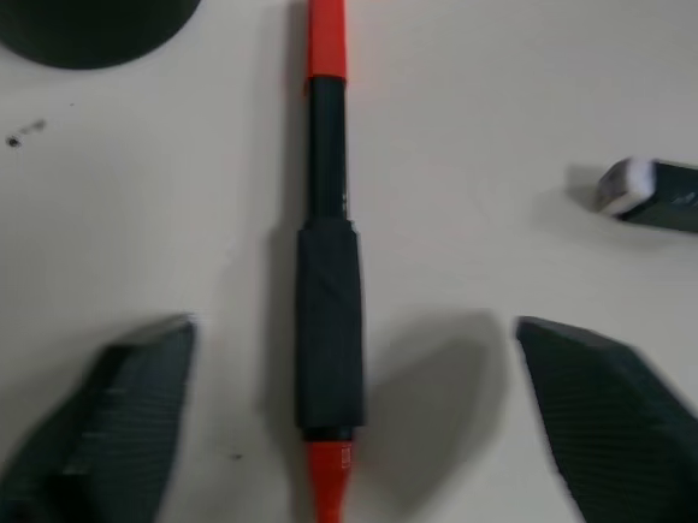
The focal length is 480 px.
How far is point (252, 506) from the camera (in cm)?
9.3
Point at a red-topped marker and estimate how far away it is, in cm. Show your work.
Location: (330, 357)
Edges: (297, 288), (360, 288)
Size in the image = 360 - 297 = 63 px
Real size ≈ 1.3 cm
Distance from the camera = focal length · real size / size in the image = 480 · 1.3 / 63 = 9.9 cm
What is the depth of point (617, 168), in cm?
11.0
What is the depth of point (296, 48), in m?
0.121
